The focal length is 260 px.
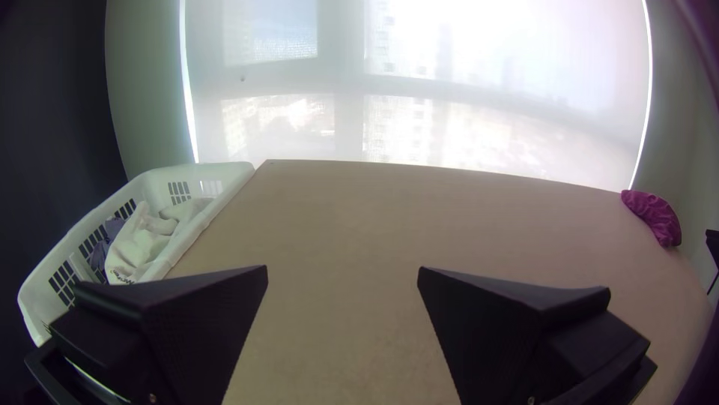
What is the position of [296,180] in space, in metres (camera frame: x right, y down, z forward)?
(-0.086, -0.052, 0.489)

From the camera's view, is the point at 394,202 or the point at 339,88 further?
the point at 339,88

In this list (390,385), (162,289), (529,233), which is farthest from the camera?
(529,233)

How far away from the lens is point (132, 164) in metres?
0.93

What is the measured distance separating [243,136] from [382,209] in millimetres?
614

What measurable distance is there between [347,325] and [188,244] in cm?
24.2

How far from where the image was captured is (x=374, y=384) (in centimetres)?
17.0

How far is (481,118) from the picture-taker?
67.4 cm

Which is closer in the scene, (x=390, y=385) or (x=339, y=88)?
(x=390, y=385)

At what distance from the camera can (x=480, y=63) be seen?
595 mm

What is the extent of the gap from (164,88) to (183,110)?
13.6 cm

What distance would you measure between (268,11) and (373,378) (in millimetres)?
867

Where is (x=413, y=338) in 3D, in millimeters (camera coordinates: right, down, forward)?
(65, 119, 207)

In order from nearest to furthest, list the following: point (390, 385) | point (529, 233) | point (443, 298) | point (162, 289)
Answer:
point (162, 289) < point (443, 298) < point (390, 385) < point (529, 233)

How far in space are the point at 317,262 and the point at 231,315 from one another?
225mm

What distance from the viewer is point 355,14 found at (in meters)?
0.58

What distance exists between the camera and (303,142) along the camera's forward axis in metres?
0.79

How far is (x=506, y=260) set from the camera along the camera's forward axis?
285mm

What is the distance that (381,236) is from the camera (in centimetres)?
33.9

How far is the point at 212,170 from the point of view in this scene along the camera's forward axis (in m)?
0.57

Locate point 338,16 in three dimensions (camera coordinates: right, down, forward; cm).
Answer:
(-0.9, -53.8, 58.6)

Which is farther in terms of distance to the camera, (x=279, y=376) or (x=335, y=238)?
(x=335, y=238)

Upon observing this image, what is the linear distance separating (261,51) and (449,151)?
0.66m
